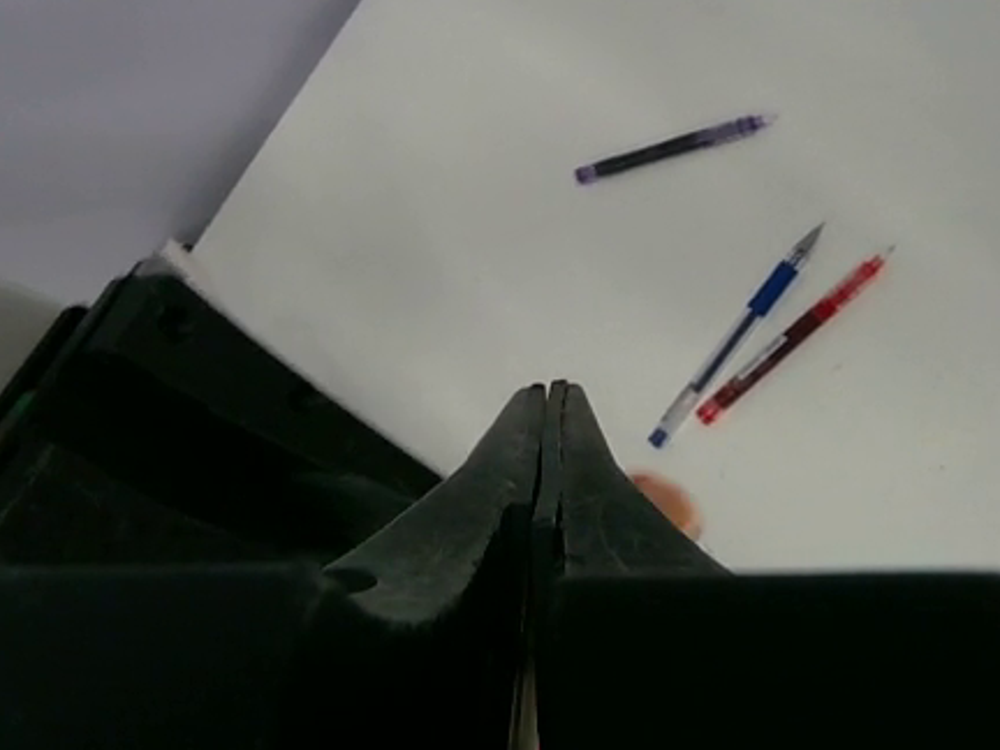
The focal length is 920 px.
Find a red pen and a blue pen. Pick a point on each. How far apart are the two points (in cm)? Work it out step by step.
Red pen: pixel (859, 278), depth ≈ 42.7 cm
Blue pen: pixel (788, 269), depth ≈ 44.7 cm
Gap in the image plane ≈ 3.0 cm
Depth gap = 44.7 - 42.7 = 2.0 cm
Straight-line distance = √(gap in the image plane² + depth gap²) = √(3.0² + 2.0²) = 3.6 cm
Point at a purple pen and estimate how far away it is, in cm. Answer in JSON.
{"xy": [730, 130], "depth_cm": 48.7}
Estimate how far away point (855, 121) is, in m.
0.451
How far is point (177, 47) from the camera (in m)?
0.655
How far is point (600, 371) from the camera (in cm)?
49.4
